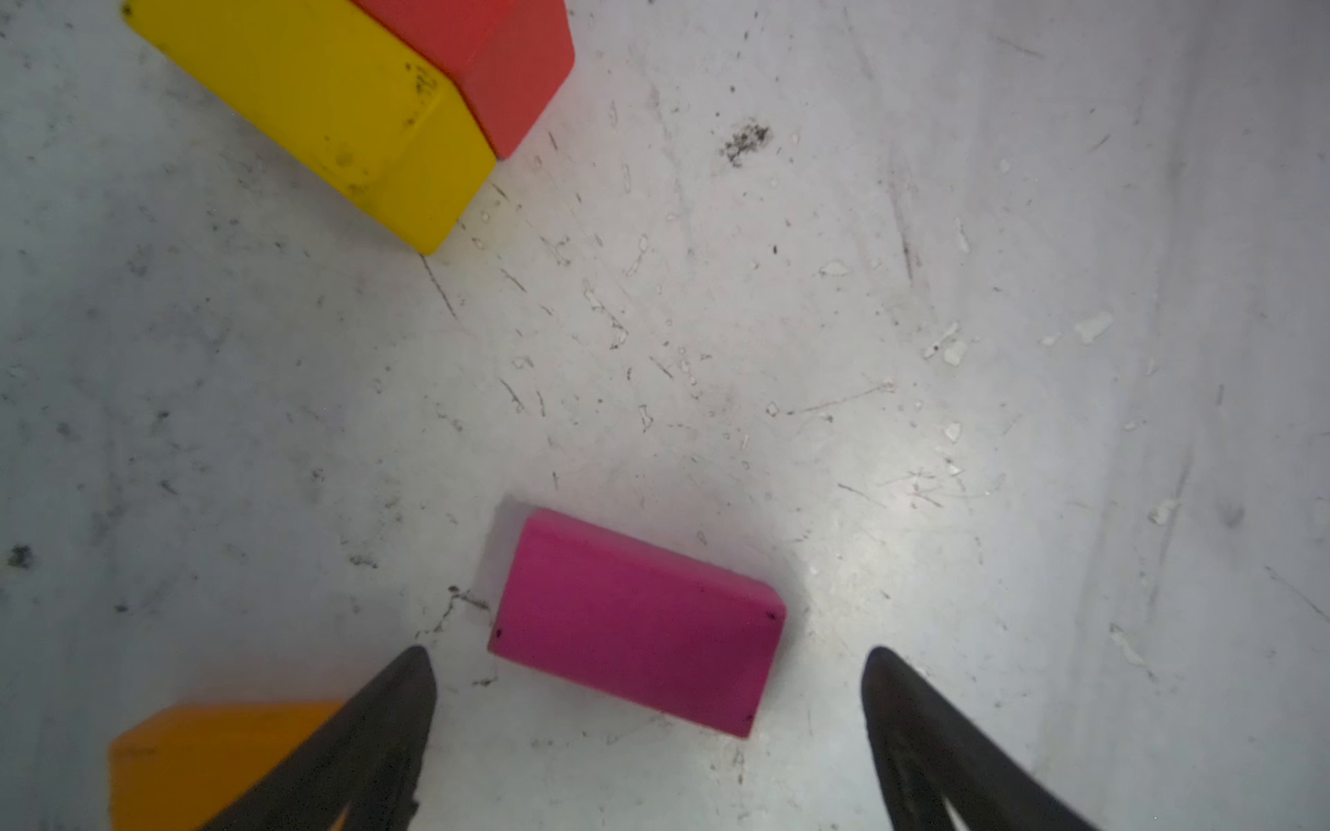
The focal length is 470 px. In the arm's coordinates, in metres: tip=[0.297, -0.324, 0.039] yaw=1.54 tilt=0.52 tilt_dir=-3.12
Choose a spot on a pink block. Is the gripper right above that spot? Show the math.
Pink block: pixel (621, 615)
Spot straight below the gripper: (649, 661)
Error right in the image ≈ -0.006 m
Error up in the image ≈ 0.009 m
Image right, in the arm's axes = (cos(yaw), sin(yaw)) = (cos(1.54), sin(1.54)) = (0.031, 1.000)
Image up, in the arm's axes = (-sin(yaw), cos(yaw)) = (-1.000, 0.031)
Move = error right × image right + error up × image up = -0.006 × (0.031, 1.000) + 0.009 × (-1.000, 0.031) = (-0.009, -0.006) m
New position = tip + move = (0.297, -0.324) + (-0.009, -0.006) = (0.288, -0.330) m
Length of the move = √((-0.009)² + (-0.006)²) = 0.011 m
Lined up (within 0.02 m)? 0.011 < 0.02, so yes
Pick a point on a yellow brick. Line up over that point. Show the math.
Yellow brick: pixel (307, 67)
Spot straight below the gripper: (649, 661)
Error right in the image ≈ -0.062 m
Error up in the image ≈ 0.110 m
Image right, in the arm's axes = (cos(yaw), sin(yaw)) = (cos(1.54), sin(1.54)) = (0.031, 1.000)
Image up, in the arm's axes = (-sin(yaw), cos(yaw)) = (-1.000, 0.031)
Move = error right × image right + error up × image up = -0.062 × (0.031, 1.000) + 0.110 × (-1.000, 0.031) = (-0.112, -0.059) m
New position = tip + move = (0.297, -0.324) + (-0.112, -0.059) = (0.185, -0.383) m
Length of the move = √((-0.112)² + (-0.059)²) = 0.127 m
Lined up before moving (within 0.02 m)? 0.127 ≥ 0.02, so no
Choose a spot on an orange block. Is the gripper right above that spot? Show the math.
Orange block: pixel (201, 751)
Spot straight below the gripper: (649, 661)
Error right in the image ≈ -0.096 m
Error up in the image ≈ -0.018 m
Image right, in the arm's axes = (cos(yaw), sin(yaw)) = (cos(1.54), sin(1.54)) = (0.031, 1.000)
Image up, in the arm's axes = (-sin(yaw), cos(yaw)) = (-1.000, 0.031)
Move = error right × image right + error up × image up = -0.096 × (0.031, 1.000) + (-0.018) × (-1.000, 0.031) = (0.015, -0.097) m
New position = tip + move = (0.297, -0.324) + (0.015, -0.097) = (0.312, -0.421) m
Length of the move = √(0.015² + (-0.097)²) = 0.098 m
Lined up (within 0.02 m)? 0.098 ≥ 0.02, so no
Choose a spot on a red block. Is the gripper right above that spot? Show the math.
Red block: pixel (501, 44)
Spot straight below the gripper: (649, 661)
Error right in the image ≈ -0.029 m
Error up in the image ≈ 0.117 m
Image right, in the arm's axes = (cos(yaw), sin(yaw)) = (cos(1.54), sin(1.54)) = (0.031, 1.000)
Image up, in the arm's axes = (-sin(yaw), cos(yaw)) = (-1.000, 0.031)
Move = error right × image right + error up × image up = -0.029 × (0.031, 1.000) + 0.117 × (-1.000, 0.031) = (-0.118, -0.025) m
New position = tip + move = (0.297, -0.324) + (-0.118, -0.025) = (0.179, -0.349) m
Length of the move = √((-0.118)² + (-0.025)²) = 0.121 m
Lined up (within 0.02 m)? 0.121 ≥ 0.02, so no
